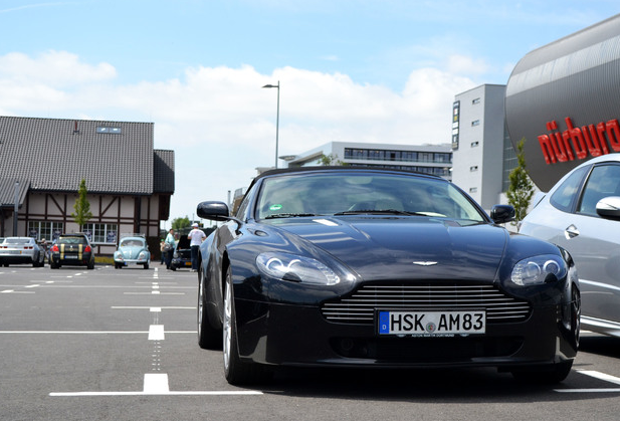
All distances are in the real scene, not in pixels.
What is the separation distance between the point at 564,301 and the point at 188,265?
102 ft

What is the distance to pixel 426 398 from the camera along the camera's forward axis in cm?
517

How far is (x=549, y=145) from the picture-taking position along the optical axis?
50.0m

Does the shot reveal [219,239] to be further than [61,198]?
No

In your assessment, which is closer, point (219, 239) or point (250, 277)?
point (250, 277)

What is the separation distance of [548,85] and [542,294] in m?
48.0

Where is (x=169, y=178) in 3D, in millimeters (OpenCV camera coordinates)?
(-10122, -2313, 69152)

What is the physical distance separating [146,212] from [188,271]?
31130 millimetres

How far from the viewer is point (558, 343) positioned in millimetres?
5317

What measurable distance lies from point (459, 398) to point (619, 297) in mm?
2304

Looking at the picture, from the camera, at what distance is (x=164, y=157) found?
71.4 meters

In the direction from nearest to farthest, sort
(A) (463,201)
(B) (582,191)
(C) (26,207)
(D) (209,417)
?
(D) (209,417)
(A) (463,201)
(B) (582,191)
(C) (26,207)

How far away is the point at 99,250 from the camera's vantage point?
206 ft

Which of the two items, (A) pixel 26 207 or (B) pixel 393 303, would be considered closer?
(B) pixel 393 303

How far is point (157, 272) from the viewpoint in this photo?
107 feet

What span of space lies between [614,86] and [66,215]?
120 feet

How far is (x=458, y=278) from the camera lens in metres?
5.06

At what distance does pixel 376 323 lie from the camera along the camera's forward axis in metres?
5.01

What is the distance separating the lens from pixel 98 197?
211 ft

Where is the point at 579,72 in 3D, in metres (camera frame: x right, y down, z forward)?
(13.35, -6.83, 47.74)

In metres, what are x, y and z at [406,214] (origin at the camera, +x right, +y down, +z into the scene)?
(0.64, 0.03, 6.34)

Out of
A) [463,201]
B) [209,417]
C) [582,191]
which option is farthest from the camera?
[582,191]

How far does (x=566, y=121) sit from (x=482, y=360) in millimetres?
44936
